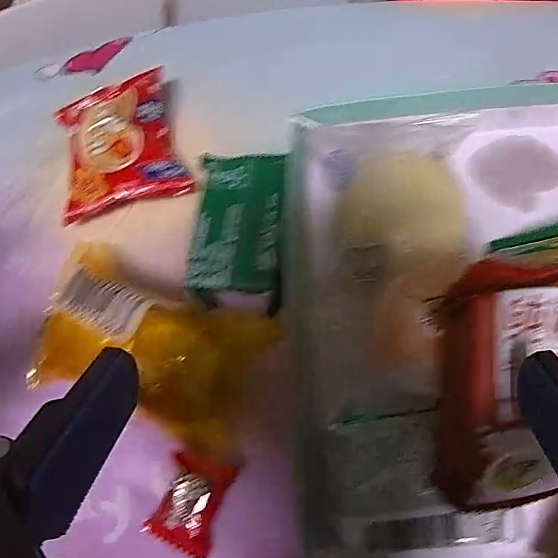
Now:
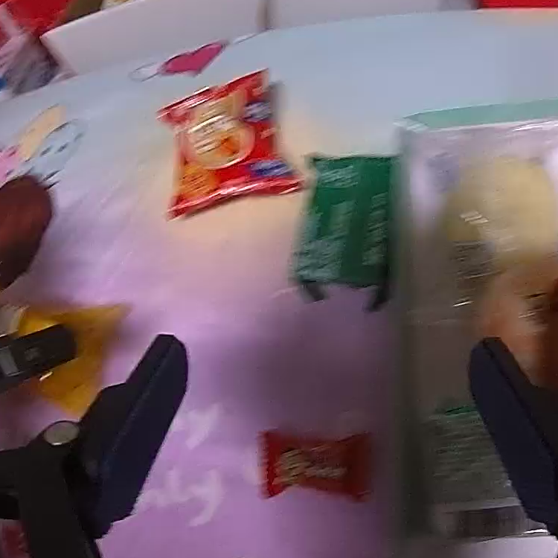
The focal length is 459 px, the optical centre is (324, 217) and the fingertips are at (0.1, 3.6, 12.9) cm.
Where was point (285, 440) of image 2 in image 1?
[183, 453]
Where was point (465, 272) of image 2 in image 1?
[359, 276]
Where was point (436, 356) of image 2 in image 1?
[333, 364]
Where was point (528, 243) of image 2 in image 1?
[427, 243]
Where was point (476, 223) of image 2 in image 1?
[371, 223]
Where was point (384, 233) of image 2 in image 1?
[276, 236]
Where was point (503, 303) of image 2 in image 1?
[399, 307]
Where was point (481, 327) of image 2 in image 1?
[378, 333]
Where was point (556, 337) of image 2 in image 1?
[455, 343]
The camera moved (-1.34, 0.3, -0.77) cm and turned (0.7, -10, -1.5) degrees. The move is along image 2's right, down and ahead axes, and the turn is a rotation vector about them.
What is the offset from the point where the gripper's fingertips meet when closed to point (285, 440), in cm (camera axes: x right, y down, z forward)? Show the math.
In image 1: (183, 453)
Lens distortion: too large to triangulate
Depth by eye ~ 18.3 cm
Right of the camera ~ -1.7 cm
Down from the camera ~ 9.7 cm
From the fingertips = (right, down, depth) - fingertips = (-1.7, 9.7, 18.3) - (0.1, 3.6, 12.9) = (-1.8, 6.1, 5.4) cm
Between the fingers? no
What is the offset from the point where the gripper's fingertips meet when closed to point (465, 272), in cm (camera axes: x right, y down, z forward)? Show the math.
In image 1: (359, 276)
Lens distortion: too large to triangulate
Depth by eye ~ 17.4 cm
Right of the camera ~ 5.6 cm
Down from the camera ~ 2.2 cm
From the fingertips = (right, down, depth) - fingertips = (5.6, 2.2, 17.4) - (0.1, 3.6, 12.9) = (5.5, -1.4, 4.5) cm
Between the fingers? no
